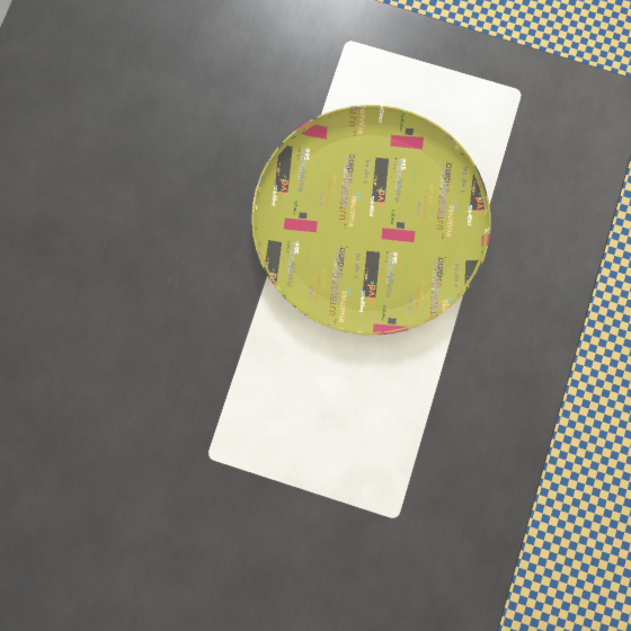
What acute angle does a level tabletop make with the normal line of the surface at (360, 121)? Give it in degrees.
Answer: 67°
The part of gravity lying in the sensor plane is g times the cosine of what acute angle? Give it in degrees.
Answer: 80°
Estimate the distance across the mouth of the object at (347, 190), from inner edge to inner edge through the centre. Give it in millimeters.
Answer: 243 mm
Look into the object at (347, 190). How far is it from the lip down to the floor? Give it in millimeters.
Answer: 17 mm
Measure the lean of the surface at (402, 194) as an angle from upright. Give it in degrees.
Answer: 90°
